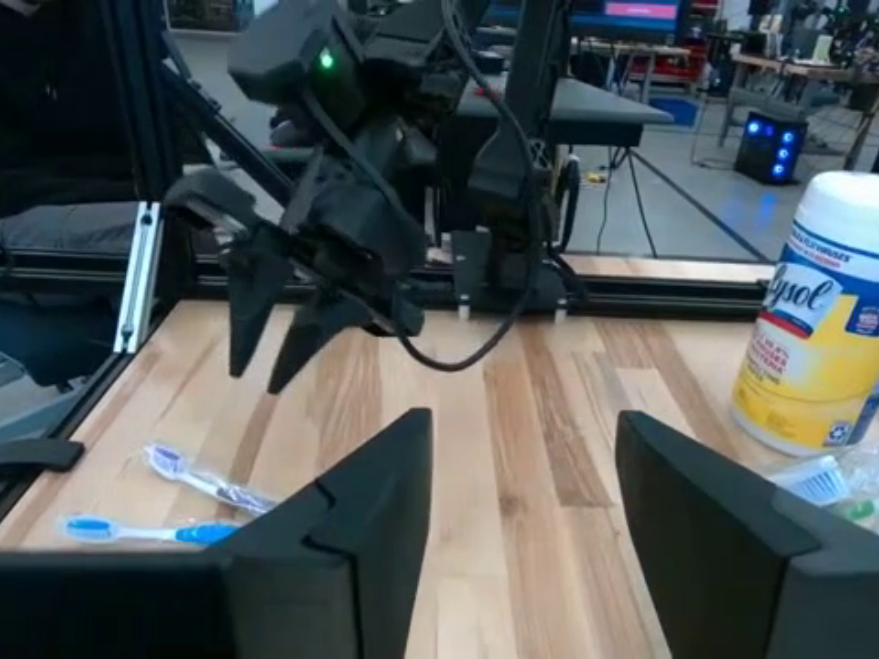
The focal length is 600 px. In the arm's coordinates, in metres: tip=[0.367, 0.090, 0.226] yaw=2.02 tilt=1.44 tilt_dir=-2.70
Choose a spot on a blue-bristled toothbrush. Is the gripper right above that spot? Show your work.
Blue-bristled toothbrush: pixel (165, 458)
Going straight down, the gripper lands: below the picture
Offset right in the picture ≈ -0.218 m
Offset up in the picture ≈ 0.248 m
Picture right, in the arm's axes = (cos(yaw), sin(yaw)) = (cos(2.02), sin(2.02)) = (-0.434, 0.901)
Picture up, in the arm's axes = (-sin(yaw), cos(yaw)) = (-0.901, -0.434)
Move = offset right × picture right + offset up × picture up = -0.218 × (-0.434, 0.901) + 0.248 × (-0.901, -0.434) = (-0.129, -0.304) m
New position = tip + move = (0.367, 0.090) + (-0.129, -0.304) = (0.238, -0.214) m
Distance to move = √((-0.129)² + (-0.304)²) = 0.330 m
Lined up (within 0.02 m)? 0.330 ≥ 0.02, so no
